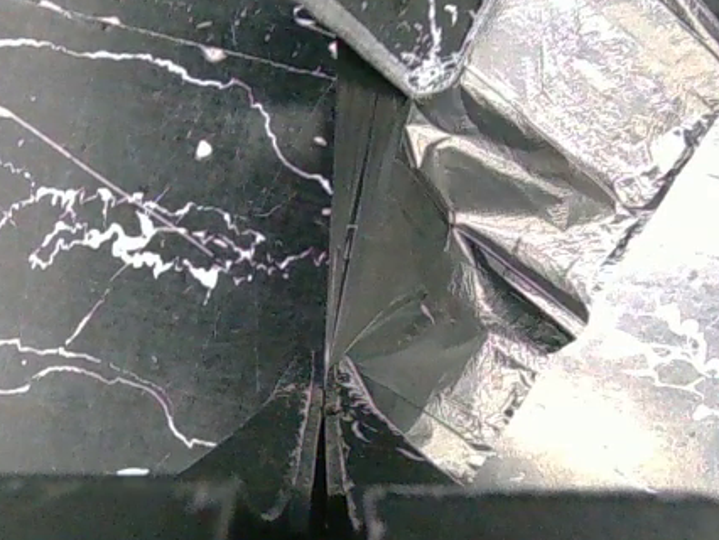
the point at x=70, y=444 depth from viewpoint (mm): 201
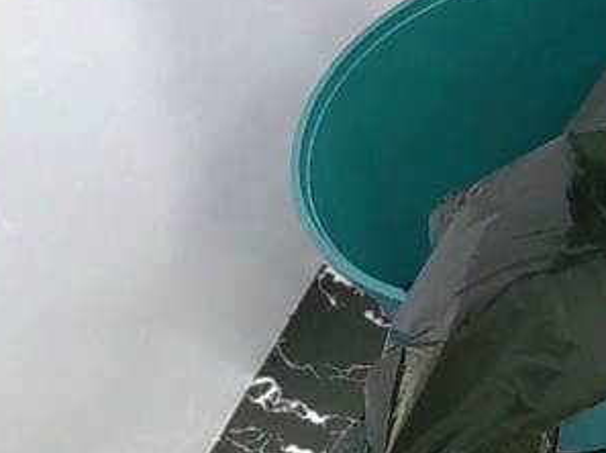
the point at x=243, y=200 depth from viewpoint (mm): 675
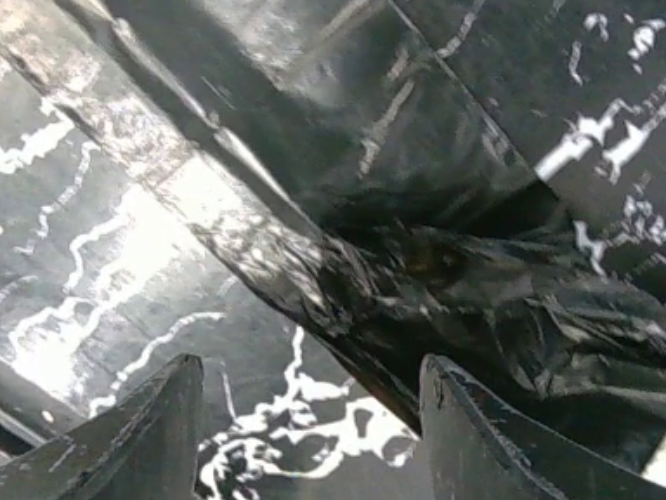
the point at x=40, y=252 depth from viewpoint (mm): 280
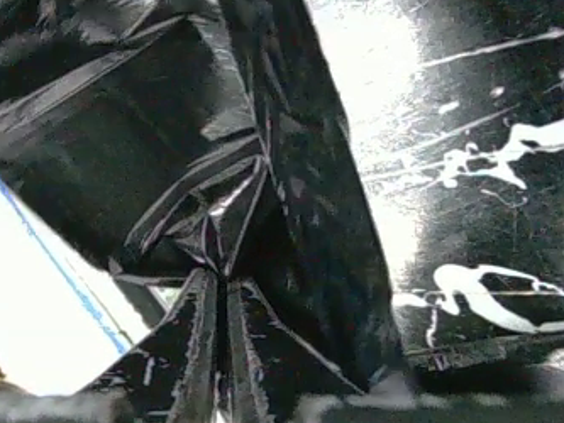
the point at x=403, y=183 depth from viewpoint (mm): 160
